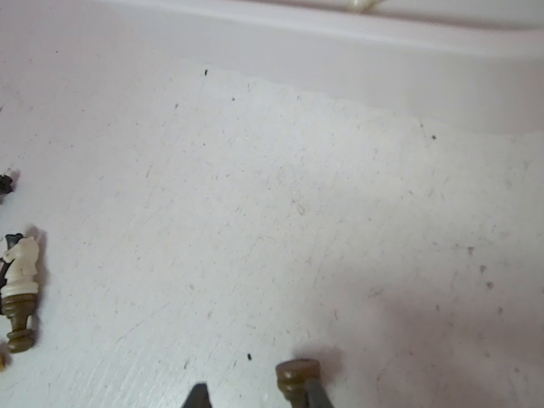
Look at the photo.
Operator: Range to the spot at pixel (69, 306)?
A) 19.7 centimetres
B) 7.0 centimetres
C) 11.8 centimetres
Robot: A)
Operator: Range to the spot at pixel (491, 44)?
A) 7.8 centimetres
B) 36.9 centimetres
C) 17.0 centimetres
D) 3.6 centimetres
Robot: A)
Operator: Range to the spot at pixel (416, 344)?
A) 6.0 centimetres
B) 12.8 centimetres
C) 1.3 centimetres
D) 2.8 centimetres
Robot: B)
Operator: Range to the spot at pixel (47, 145)?
A) 24.3 centimetres
B) 49.9 centimetres
C) 102.5 centimetres
D) 210.8 centimetres
Robot: A)
